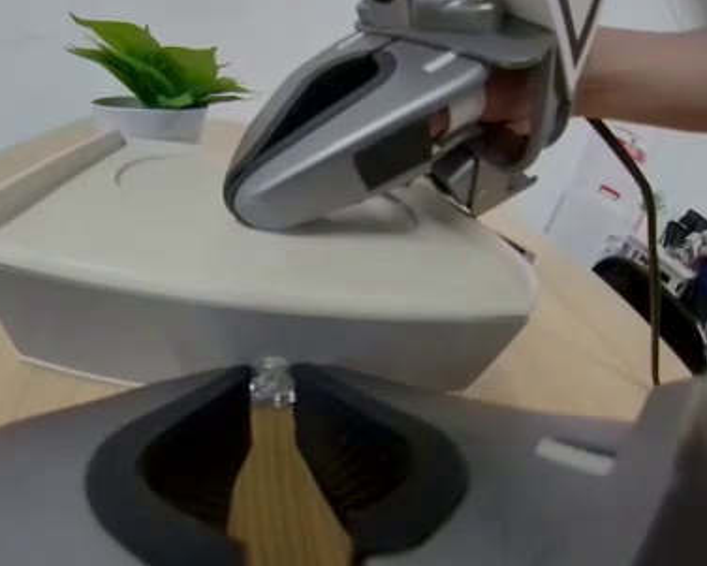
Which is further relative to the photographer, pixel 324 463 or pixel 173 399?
pixel 324 463

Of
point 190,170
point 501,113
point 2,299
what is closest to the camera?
point 2,299

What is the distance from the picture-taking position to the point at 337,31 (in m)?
0.572

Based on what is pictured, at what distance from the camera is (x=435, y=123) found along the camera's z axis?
91mm

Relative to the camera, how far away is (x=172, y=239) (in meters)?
0.086

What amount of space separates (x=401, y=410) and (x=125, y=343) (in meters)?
0.094

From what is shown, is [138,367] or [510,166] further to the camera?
[510,166]

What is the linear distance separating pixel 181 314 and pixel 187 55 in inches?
7.45

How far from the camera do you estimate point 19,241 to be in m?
0.052

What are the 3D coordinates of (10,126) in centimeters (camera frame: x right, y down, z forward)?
(-103.2, -45.9, 36.5)

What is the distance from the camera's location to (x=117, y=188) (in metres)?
0.096

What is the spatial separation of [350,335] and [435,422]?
0.046m

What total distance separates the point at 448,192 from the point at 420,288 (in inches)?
2.84

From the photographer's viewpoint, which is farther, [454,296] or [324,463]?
[454,296]

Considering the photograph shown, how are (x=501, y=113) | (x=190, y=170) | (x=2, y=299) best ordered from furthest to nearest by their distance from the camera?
1. (x=190, y=170)
2. (x=501, y=113)
3. (x=2, y=299)

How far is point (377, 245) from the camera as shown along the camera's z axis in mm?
130

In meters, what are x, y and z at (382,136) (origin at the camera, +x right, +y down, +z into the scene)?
(0.011, -0.046, 0.085)

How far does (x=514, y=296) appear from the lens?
0.438ft

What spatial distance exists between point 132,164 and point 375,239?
0.142 m

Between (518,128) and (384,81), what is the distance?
0.071m

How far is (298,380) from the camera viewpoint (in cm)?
10.3

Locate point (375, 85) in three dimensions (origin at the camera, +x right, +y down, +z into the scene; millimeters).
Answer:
(12, -70, 90)

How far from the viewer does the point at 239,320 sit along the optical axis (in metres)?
0.086
